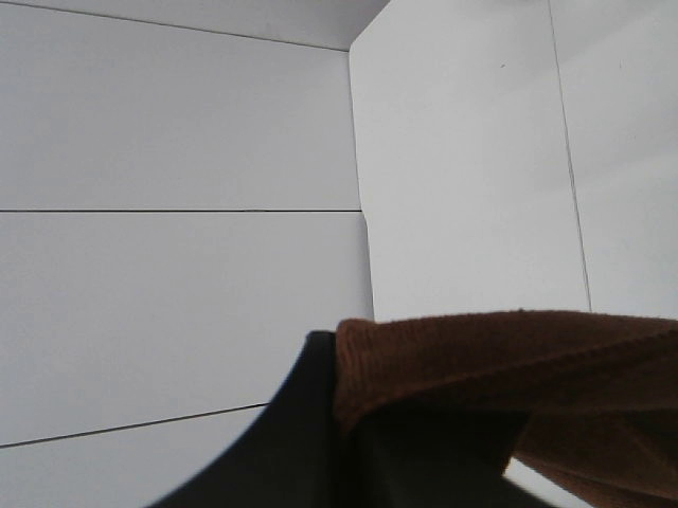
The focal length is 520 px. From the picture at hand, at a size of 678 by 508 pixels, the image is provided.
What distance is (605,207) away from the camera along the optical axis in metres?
0.633

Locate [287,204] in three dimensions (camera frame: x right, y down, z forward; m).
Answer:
(-0.106, -0.056, 1.115)

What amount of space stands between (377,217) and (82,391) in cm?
65.4

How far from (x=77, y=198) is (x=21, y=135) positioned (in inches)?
5.57

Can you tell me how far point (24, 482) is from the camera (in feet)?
2.772

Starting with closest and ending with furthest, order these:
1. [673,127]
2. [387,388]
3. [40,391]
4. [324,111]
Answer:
1. [387,388]
2. [673,127]
3. [40,391]
4. [324,111]

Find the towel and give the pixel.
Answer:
(498, 348)

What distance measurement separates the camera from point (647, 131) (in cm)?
58.0

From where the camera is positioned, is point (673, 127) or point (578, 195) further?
point (578, 195)

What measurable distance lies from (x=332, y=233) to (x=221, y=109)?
34.9cm

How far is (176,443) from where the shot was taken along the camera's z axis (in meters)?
0.944

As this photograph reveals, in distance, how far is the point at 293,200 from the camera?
3.690 ft

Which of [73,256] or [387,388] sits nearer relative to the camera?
[387,388]

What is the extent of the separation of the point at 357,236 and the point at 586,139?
1.976 ft

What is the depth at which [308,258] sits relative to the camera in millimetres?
1120

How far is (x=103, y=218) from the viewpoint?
958mm

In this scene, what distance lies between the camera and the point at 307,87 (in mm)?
1177

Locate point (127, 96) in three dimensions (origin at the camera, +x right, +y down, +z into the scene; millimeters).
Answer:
(-401, -257, 1010)
